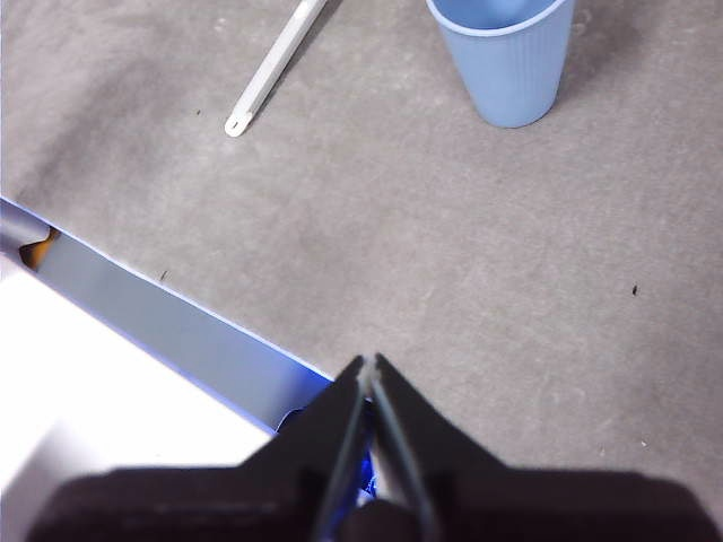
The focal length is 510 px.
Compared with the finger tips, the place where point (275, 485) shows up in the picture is lower.
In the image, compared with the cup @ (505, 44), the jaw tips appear lower.
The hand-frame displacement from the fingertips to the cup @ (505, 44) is 7.1 centimeters to the right, 8.5 centimeters up and 17.6 centimeters forward.
